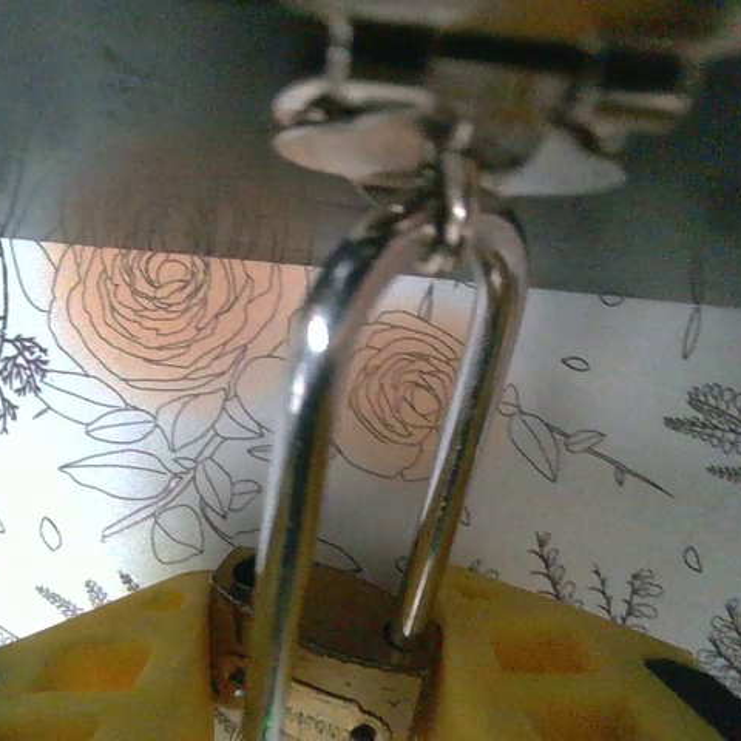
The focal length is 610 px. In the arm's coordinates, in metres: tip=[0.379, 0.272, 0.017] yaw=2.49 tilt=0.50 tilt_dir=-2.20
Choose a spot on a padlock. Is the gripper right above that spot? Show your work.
Padlock: at (328, 672)
Where the gripper would land: (316, 599)
Gap right in the picture ≈ 0.002 m
Gap up in the picture ≈ -0.002 m
Picture right, in the arm's axes = (cos(yaw), sin(yaw)) = (cos(2.49), sin(2.49)) = (-0.795, 0.606)
Picture up, in the arm's axes = (-sin(yaw), cos(yaw)) = (-0.606, -0.795)
Move = gap right * picture right + gap up * picture up = 0.002 * (-0.795, 0.606) + (-0.002) * (-0.606, -0.795) = (0.000, 0.003) m
Goal = tip + move = (0.379, 0.272) + (0.000, 0.003) = (0.379, 0.275) m
Length of the move = sqrt(0.000^2 + 0.003^2) = 0.003 m
Lined up (within 0.02 m)? 0.003 < 0.02, so yes
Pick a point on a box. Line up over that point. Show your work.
Box: at (43, 125)
Where the gripper would land: (316, 599)
Gap right in the picture ≈ -0.026 m
Gap up in the picture ≈ 0.058 m
Picture right, in the arm's axes = (cos(yaw), sin(yaw)) = (cos(2.49), sin(2.49)) = (-0.795, 0.606)
Picture up, in the arm's axes = (-sin(yaw), cos(yaw)) = (-0.606, -0.795)
Move = gap right * picture right + gap up * picture up = -0.026 * (-0.795, 0.606) + 0.058 * (-0.606, -0.795) = (-0.014, -0.062) m
Goal = tip + move = (0.379, 0.272) + (-0.014, -0.062) = (0.365, 0.210) m
Length of the move = sqrt((-0.014)^2 + (-0.062)^2) = 0.064 m
Lined up before moving (within 0.02 m)? 0.064 >= 0.02, so no
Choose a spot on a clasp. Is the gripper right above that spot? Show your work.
Clasp: at (459, 147)
Where the gripper would land: (316, 599)
Gap right in the picture ≈ 0.013 m
Gap up in the picture ≈ 0.052 m
Picture right, in the arm's axes = (cos(yaw), sin(yaw)) = (cos(2.49), sin(2.49)) = (-0.795, 0.606)
Picture up, in the arm's axes = (-sin(yaw), cos(yaw)) = (-0.606, -0.795)
Move = gap right * picture right + gap up * picture up = 0.013 * (-0.795, 0.606) + 0.052 * (-0.606, -0.795) = (-0.042, -0.033) m
Goal = tip + move = (0.379, 0.272) + (-0.042, -0.033) = (0.337, 0.239) m
Length of the move = sqrt((-0.042)^2 + (-0.033)^2) = 0.053 m
Lined up (within 0.02 m)? 0.053 >= 0.02, so no
